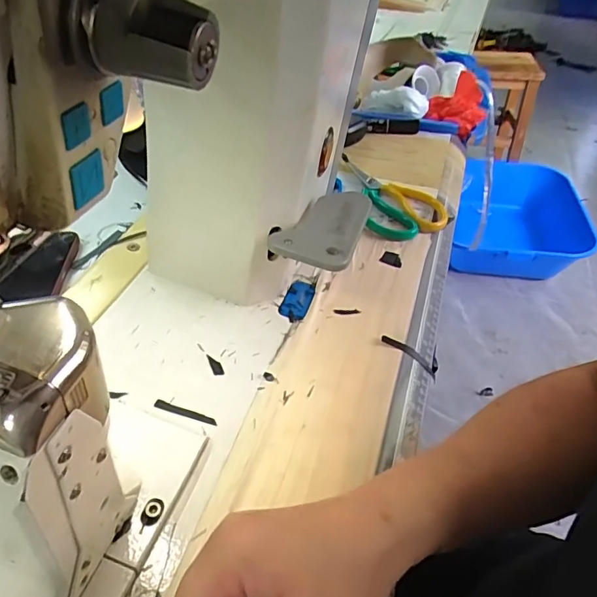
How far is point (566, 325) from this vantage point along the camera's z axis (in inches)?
59.11

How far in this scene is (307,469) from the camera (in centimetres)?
36.7

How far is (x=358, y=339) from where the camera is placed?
464 millimetres

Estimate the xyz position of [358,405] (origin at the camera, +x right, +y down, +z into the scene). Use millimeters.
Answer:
(49, 88, 416)

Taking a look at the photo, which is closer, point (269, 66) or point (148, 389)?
point (269, 66)

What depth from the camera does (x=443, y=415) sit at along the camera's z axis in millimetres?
1276

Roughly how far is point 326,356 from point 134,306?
0.178 m

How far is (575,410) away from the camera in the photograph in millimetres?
295

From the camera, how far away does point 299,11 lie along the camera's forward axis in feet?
0.977

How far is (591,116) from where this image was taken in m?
2.463

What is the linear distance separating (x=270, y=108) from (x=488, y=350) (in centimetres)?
122.9

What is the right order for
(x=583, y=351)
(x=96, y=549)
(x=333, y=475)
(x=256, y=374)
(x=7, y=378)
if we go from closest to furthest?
(x=7, y=378), (x=96, y=549), (x=333, y=475), (x=256, y=374), (x=583, y=351)

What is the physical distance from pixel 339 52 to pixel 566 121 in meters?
2.099

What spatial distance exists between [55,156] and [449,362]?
1327 mm

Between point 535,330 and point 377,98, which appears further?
point 535,330

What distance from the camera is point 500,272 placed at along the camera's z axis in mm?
1585

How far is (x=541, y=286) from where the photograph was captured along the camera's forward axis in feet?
5.318

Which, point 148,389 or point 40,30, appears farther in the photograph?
point 148,389

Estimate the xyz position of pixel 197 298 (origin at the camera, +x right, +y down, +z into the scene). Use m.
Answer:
(-0.096, 0.000, 0.478)

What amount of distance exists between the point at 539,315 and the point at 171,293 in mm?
1336

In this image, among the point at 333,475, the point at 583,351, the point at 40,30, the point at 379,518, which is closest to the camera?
the point at 40,30

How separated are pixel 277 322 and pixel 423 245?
0.205 metres

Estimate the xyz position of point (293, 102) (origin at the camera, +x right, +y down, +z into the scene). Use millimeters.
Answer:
(-4, -148, 381)
